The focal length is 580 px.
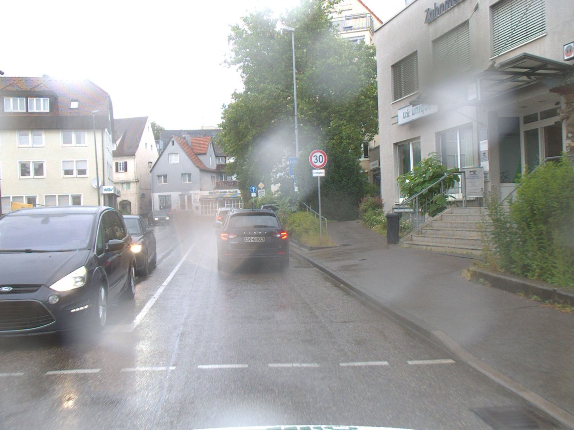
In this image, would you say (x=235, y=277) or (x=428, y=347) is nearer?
(x=428, y=347)

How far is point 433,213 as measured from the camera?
722 inches

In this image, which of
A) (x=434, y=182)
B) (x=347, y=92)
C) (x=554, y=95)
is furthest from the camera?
(x=347, y=92)

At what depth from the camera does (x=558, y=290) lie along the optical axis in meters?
7.66

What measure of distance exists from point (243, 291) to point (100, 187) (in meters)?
46.0

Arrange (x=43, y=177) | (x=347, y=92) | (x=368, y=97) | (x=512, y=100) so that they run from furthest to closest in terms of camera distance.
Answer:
(x=43, y=177), (x=347, y=92), (x=368, y=97), (x=512, y=100)

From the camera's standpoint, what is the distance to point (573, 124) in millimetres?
14059

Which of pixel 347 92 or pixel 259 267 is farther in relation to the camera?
pixel 347 92

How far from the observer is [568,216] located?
9.08m

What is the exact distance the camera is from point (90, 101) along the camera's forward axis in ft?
183

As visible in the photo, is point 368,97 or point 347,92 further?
point 347,92

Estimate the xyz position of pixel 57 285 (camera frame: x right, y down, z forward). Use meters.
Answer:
(-2.64, 0.78, 6.67)

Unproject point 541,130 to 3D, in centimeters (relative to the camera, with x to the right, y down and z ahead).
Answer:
(755, -240, 1724)

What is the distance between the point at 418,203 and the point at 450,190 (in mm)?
1075

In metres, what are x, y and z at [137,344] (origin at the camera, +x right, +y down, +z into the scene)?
(-1.79, 1.48, 6.93)

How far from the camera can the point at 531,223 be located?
9.60 meters

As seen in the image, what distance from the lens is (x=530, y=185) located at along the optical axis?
9811mm

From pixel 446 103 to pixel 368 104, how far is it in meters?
15.3

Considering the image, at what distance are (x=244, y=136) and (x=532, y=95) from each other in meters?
20.3

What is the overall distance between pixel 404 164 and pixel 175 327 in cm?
2140

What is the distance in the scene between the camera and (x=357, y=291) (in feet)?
34.7

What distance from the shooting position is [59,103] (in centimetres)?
5462

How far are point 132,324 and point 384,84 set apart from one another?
63.4 ft
